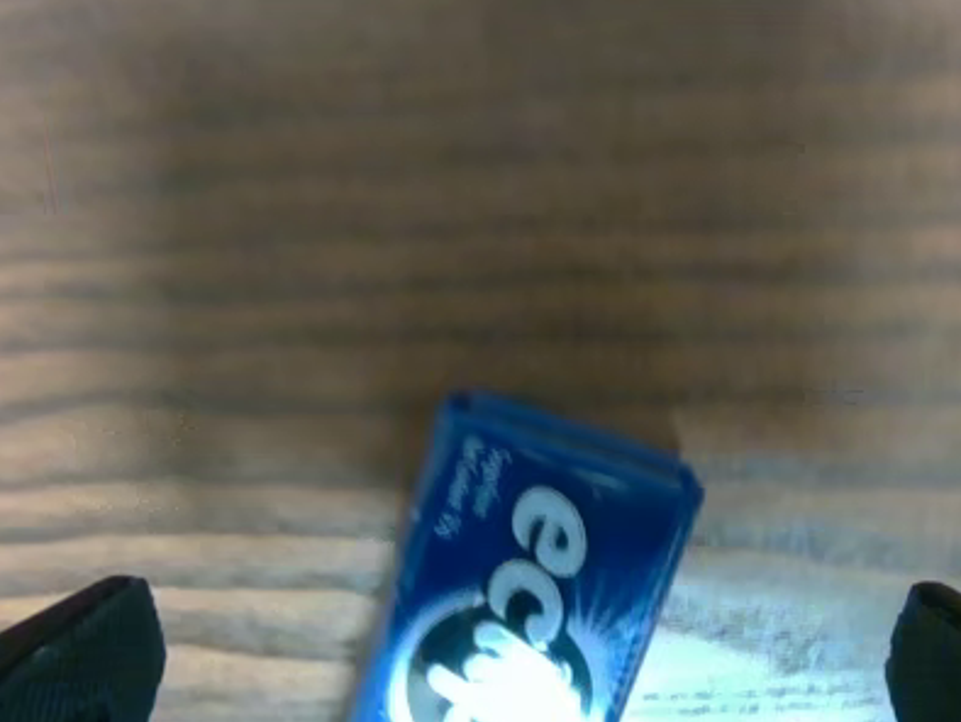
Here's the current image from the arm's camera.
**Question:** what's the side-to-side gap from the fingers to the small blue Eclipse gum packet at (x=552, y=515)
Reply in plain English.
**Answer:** It's 0.2 inches right.

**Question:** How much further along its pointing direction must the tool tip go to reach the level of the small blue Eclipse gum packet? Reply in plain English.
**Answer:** Close to 0.6 inches.

